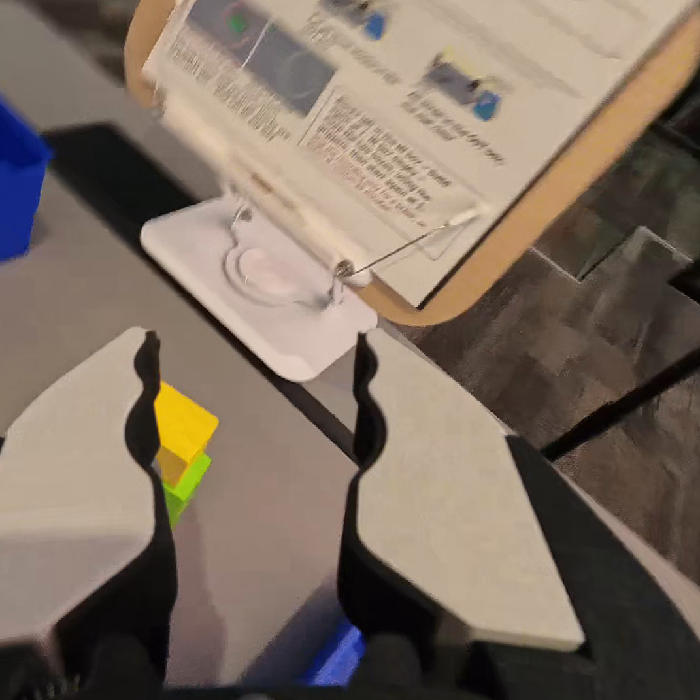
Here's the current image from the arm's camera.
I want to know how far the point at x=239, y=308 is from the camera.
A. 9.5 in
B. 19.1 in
B
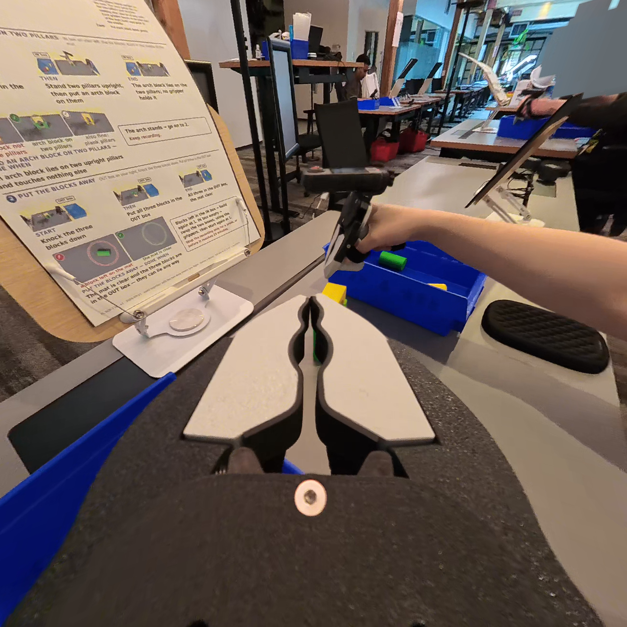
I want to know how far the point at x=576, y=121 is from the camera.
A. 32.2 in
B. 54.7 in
B
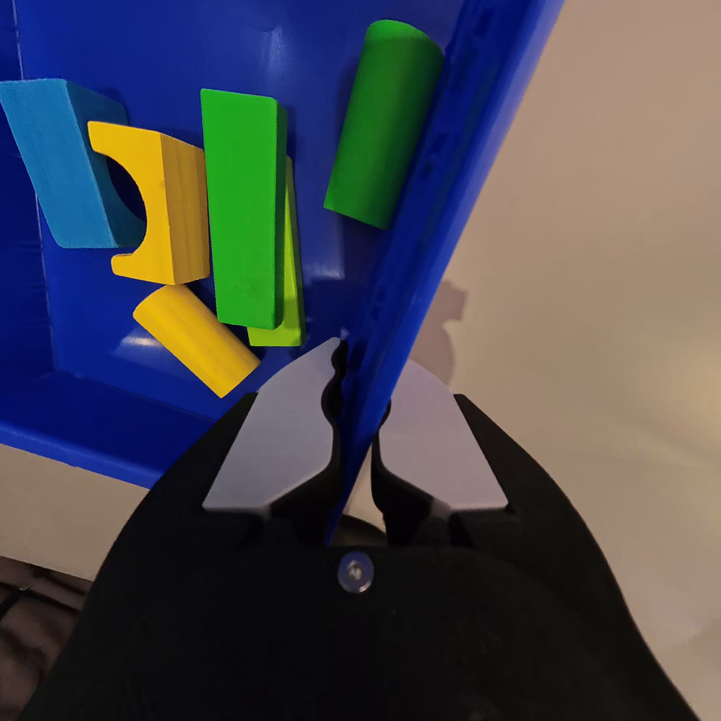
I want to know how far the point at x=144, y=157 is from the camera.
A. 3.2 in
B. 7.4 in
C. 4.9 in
C
